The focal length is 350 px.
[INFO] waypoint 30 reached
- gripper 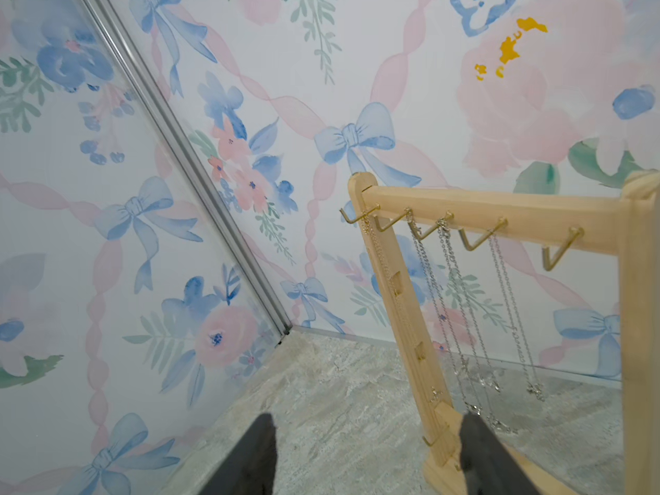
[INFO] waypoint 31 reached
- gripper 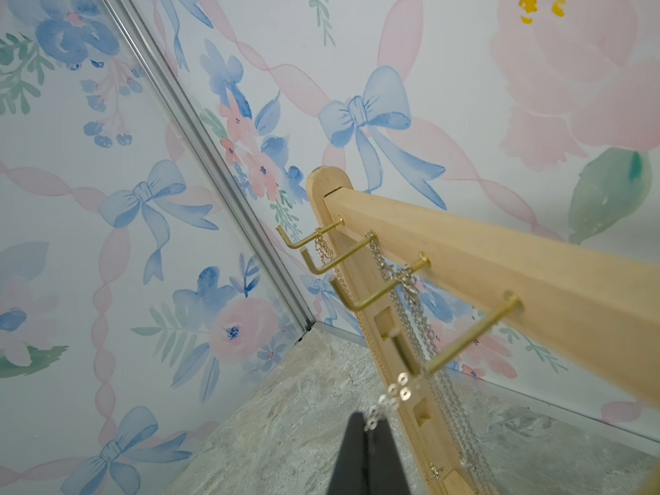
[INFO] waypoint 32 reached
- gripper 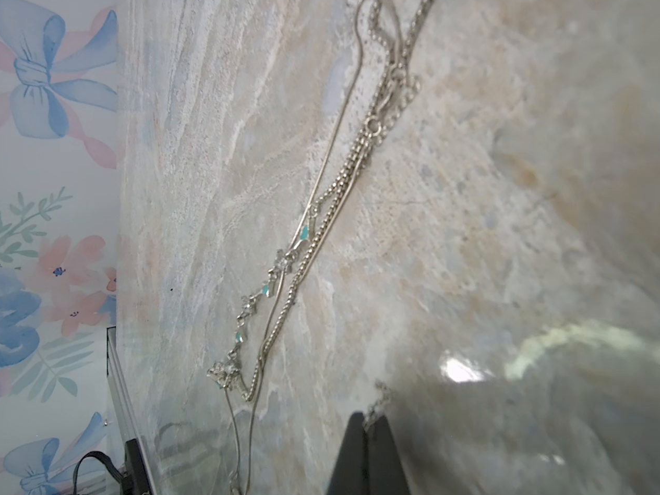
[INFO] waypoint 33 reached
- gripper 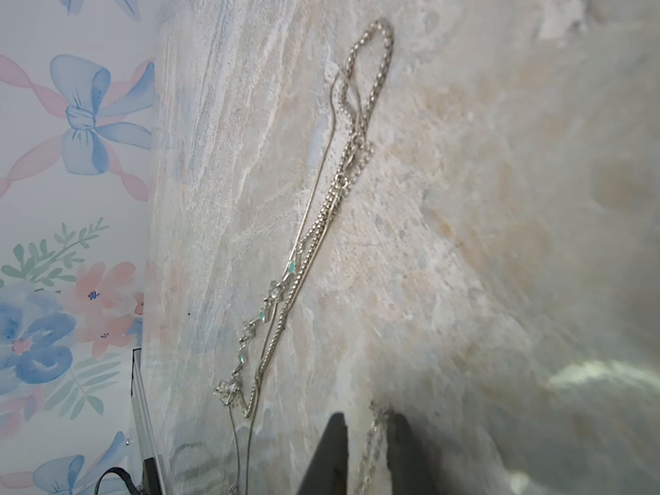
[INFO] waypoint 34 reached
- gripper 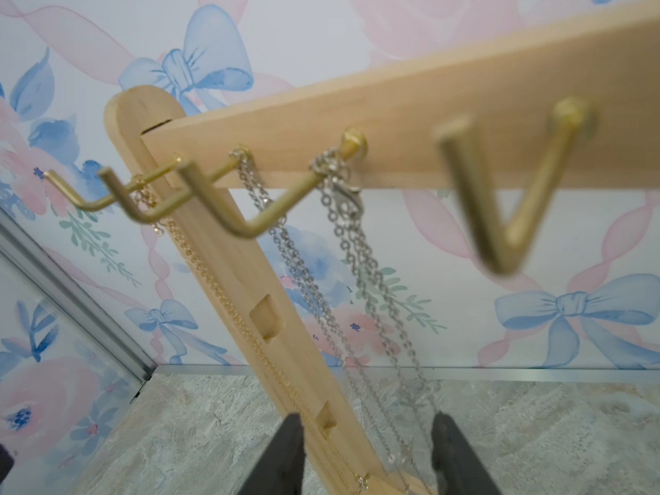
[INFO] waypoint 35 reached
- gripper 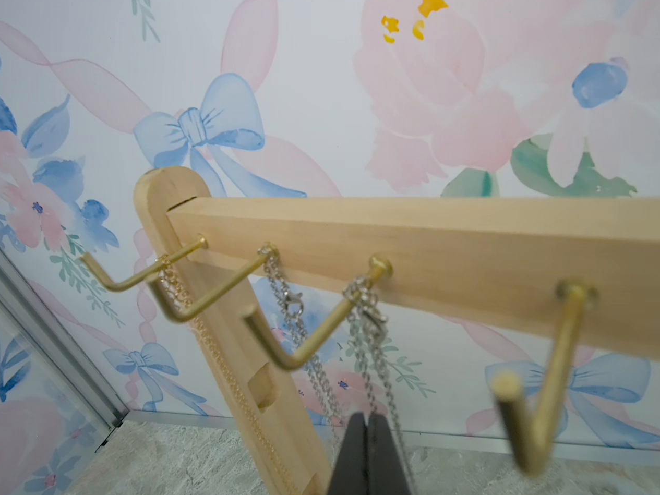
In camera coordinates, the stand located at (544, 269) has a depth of 57 millimeters.
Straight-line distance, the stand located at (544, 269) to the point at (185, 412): 658 millimeters.
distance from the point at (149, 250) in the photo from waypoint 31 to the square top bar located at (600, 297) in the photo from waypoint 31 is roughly 714 millimeters
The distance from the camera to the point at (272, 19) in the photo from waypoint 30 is 478 millimeters.
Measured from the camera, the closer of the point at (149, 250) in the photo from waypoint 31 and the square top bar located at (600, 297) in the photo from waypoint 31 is the square top bar located at (600, 297) in the photo from waypoint 31.
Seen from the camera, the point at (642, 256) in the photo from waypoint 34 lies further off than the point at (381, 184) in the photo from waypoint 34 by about 191 millimeters.
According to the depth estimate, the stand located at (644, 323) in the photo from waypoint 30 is 145 millimeters from the camera.
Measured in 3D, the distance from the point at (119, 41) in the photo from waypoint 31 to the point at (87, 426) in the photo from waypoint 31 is 597 millimeters.
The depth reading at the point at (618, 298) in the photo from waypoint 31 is 60 millimeters.
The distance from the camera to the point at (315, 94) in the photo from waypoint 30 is 500 millimeters.
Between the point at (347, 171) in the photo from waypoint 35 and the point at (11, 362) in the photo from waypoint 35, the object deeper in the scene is the point at (11, 362) in the photo from waypoint 35.
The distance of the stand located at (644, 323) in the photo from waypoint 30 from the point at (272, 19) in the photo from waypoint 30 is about 513 millimeters.
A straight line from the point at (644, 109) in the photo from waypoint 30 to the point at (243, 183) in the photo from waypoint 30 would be 630 millimeters long.
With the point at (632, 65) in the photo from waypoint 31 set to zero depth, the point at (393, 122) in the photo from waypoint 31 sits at 167 millimeters.
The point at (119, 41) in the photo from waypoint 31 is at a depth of 629 millimeters.
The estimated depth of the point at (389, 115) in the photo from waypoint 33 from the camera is 101 millimeters.
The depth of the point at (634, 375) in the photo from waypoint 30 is 161 millimeters.
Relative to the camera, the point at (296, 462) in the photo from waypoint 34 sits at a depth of 85 millimeters.
